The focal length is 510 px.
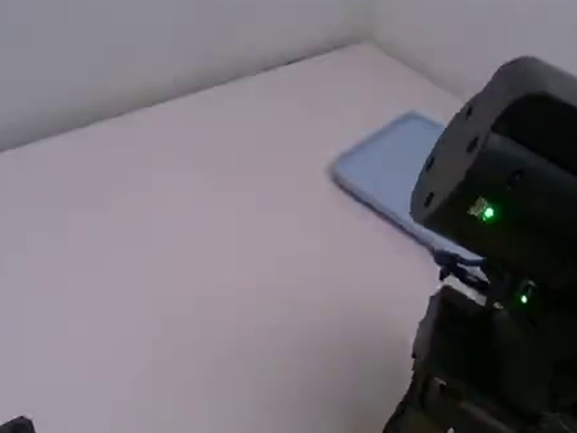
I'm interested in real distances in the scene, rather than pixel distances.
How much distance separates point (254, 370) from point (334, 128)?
386mm

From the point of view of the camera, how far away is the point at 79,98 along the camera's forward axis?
48.2 centimetres

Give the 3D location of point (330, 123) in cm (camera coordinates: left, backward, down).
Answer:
(-5.3, -66.1, -11.6)

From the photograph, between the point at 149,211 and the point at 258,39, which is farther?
the point at 258,39

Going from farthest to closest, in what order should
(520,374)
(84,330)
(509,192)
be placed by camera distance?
(84,330)
(520,374)
(509,192)

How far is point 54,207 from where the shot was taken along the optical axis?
0.393 m

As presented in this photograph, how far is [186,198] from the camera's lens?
0.455m

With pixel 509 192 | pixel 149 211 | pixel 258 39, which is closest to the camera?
pixel 509 192

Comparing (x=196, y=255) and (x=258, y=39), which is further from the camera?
(x=258, y=39)

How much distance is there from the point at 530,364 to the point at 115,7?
431mm

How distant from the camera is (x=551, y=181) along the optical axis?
172 mm

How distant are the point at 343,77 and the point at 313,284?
1.502ft

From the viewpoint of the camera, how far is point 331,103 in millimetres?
704

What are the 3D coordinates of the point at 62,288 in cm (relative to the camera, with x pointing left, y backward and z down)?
(15.2, -33.9, 4.9)

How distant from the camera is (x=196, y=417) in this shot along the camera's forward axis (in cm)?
30.2

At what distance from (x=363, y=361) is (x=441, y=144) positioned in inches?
8.50

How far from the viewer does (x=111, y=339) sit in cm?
32.2

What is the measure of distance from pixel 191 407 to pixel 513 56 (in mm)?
760

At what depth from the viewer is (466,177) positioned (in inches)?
6.85

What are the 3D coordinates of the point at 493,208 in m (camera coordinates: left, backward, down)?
(-0.071, -0.177, -0.002)

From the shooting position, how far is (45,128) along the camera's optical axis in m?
0.466

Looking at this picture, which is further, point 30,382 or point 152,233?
point 152,233
